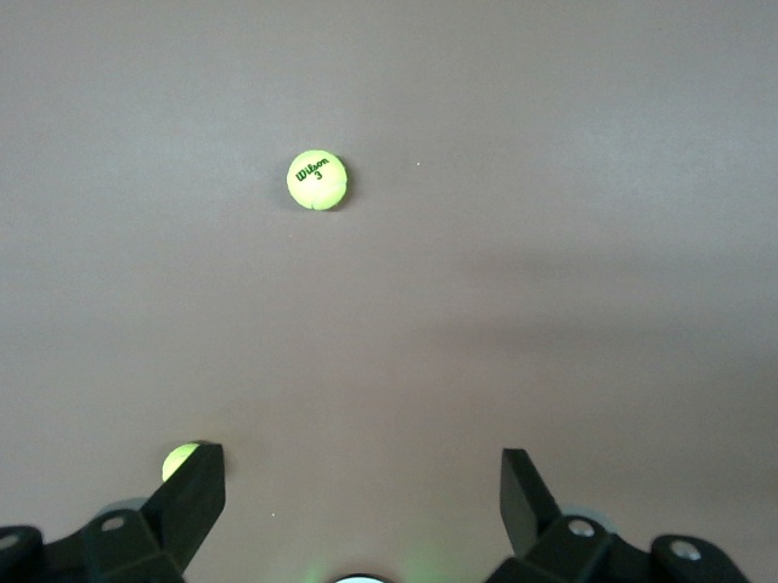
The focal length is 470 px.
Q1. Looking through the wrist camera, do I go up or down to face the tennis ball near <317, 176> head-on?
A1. up

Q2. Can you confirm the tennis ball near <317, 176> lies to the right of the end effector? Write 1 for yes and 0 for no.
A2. 0

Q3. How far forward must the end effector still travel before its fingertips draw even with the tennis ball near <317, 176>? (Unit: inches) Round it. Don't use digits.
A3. fifteen inches

